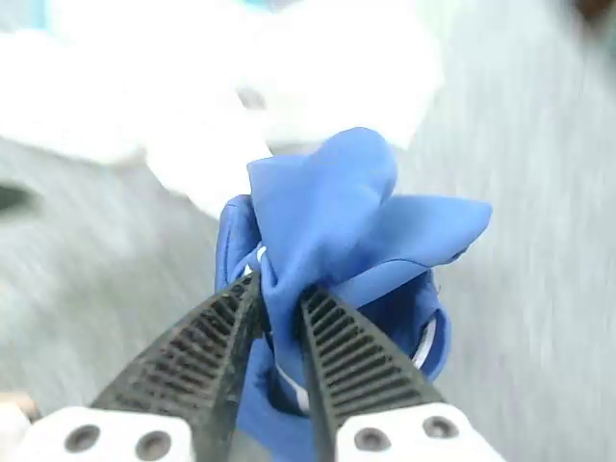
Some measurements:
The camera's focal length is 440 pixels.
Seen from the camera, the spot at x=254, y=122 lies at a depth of 36.0cm.
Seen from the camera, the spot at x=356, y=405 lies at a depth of 8.5cm.
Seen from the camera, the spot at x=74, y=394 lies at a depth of 29.2cm.
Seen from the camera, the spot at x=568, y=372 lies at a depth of 32.8cm.
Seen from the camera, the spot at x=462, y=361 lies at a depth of 32.2cm.
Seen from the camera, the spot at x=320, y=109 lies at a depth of 36.9cm.
